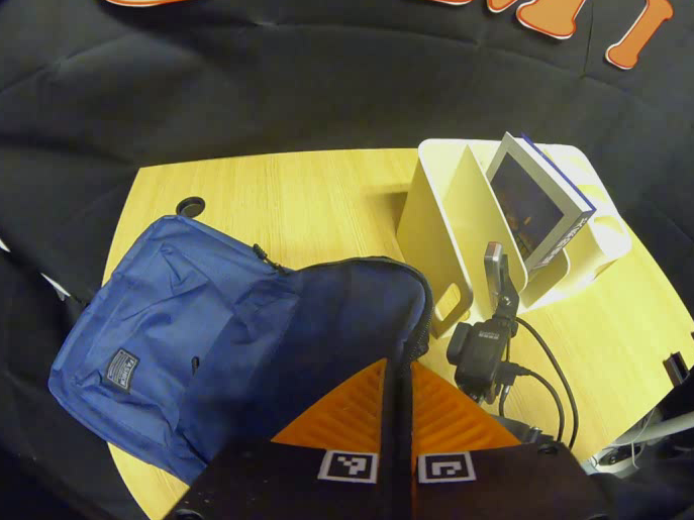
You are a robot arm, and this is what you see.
Q1. Could you figure out which of the point at (569,95) and the blue schoolbag at pixel (190,336) is farther away?
[A] the blue schoolbag at pixel (190,336)
[B] the point at (569,95)
A1. B

Q2. Could you figure out which of the point at (167,408) and the wooden table at pixel (311,195) is farther away?
[A] the wooden table at pixel (311,195)
[B] the point at (167,408)
A2. A

Q3. Could you figure out which of the point at (619,337) and the point at (364,378) is farther away?
[A] the point at (619,337)
[B] the point at (364,378)
A3. A

Q4. Could you figure out which of the point at (433,43) and the point at (117,308) is farther away?
[A] the point at (433,43)
[B] the point at (117,308)
A4. A

Q5. How far from the camera would you say the point at (614,283) is?
[A] 106.3 cm
[B] 48.5 cm
A5. B

Q6. Judging from the image, how far is the wooden table at pixel (311,195) from the point at (619,337)?
[A] 65.2 cm
[B] 122.3 cm
A6. A

